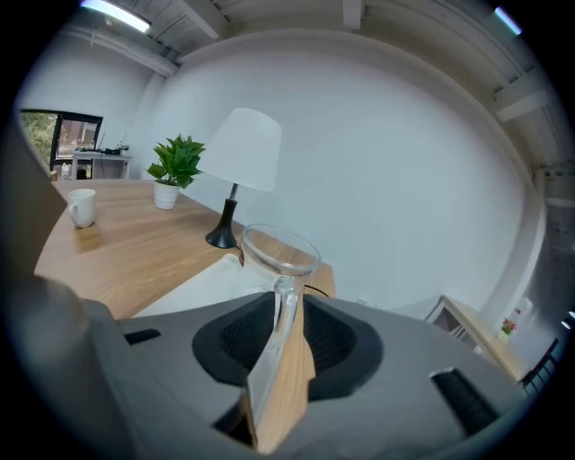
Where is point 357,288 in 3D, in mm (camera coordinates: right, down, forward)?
(559, 502, 965)

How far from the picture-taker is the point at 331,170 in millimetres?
872

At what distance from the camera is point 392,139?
2.325ft

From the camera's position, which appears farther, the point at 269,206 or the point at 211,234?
the point at 269,206

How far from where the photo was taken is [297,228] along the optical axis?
3.306 feet

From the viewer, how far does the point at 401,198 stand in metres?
0.768

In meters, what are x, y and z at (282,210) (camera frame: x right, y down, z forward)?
(-0.038, -0.120, 1.015)

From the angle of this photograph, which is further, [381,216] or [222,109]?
[222,109]

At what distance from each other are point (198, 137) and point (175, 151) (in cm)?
120.0

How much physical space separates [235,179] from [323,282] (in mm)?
390

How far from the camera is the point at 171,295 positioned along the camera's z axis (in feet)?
0.562

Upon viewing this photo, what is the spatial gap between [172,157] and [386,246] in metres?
1.273

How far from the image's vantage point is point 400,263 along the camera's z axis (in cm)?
83.8

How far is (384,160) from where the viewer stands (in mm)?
758

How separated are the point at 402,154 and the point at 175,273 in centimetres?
127.6

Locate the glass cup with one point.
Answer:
(279, 252)

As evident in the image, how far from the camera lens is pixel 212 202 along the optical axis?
116.0 cm
